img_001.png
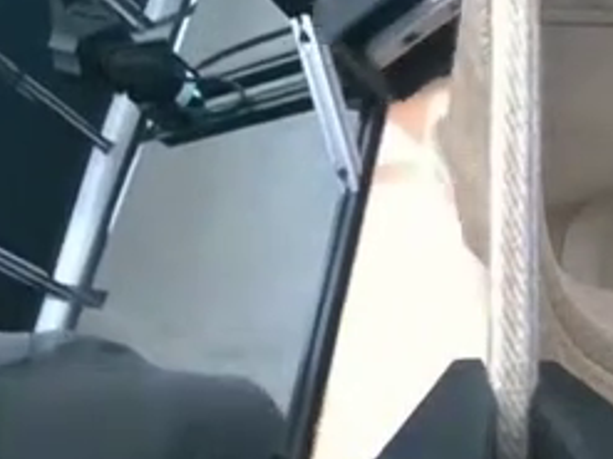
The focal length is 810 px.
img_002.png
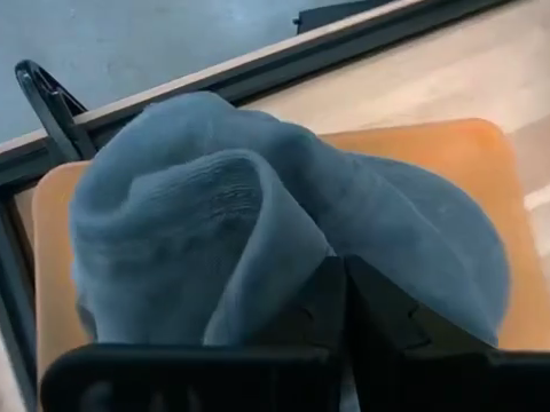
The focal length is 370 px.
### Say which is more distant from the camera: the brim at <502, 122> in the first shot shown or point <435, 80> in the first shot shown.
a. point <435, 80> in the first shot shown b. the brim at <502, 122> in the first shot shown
a.

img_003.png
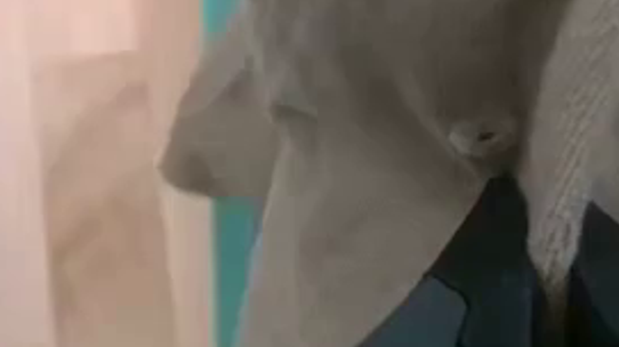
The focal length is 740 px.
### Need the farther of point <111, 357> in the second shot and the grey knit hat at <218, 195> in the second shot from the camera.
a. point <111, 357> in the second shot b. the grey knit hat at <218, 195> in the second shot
b.

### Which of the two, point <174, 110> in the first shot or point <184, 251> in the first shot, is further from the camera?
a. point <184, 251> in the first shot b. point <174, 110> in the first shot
a.

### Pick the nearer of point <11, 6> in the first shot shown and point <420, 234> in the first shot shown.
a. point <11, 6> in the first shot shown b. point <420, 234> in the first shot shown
b.

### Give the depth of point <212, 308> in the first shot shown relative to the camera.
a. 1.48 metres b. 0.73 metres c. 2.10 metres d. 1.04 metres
c.

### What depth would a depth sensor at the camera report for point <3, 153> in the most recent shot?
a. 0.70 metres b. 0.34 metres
b.

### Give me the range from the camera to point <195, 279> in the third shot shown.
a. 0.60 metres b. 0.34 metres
b.

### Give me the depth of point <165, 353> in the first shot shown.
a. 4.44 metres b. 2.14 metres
b.

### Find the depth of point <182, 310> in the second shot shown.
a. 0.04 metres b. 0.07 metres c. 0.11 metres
c.

